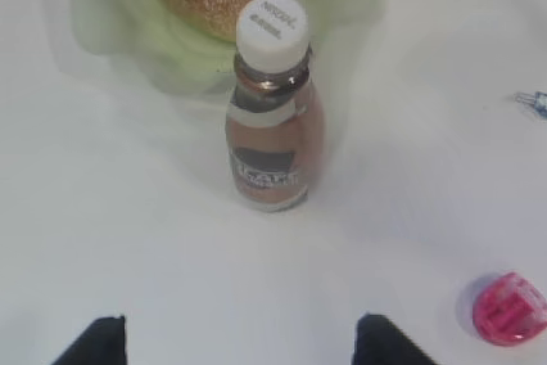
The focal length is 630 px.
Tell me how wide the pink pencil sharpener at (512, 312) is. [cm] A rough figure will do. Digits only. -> 4
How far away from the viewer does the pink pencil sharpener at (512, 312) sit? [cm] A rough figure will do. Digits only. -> 36
